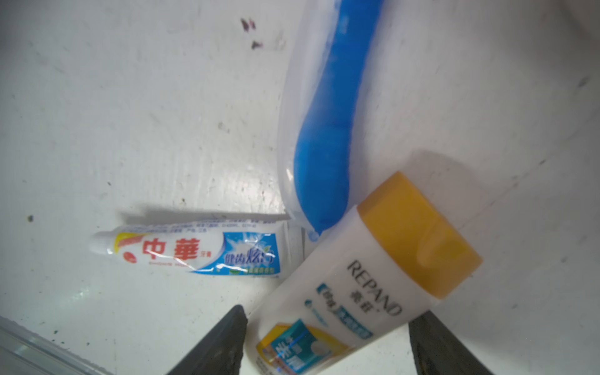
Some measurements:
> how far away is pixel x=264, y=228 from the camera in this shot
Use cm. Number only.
9.4
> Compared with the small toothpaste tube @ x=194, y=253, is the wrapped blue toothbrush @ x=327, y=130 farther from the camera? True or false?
false
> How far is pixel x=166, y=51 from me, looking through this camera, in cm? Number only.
8.2
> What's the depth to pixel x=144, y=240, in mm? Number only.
94
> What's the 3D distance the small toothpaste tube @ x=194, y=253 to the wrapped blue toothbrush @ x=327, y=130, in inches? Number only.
3.1
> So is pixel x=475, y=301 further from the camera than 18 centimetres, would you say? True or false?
false
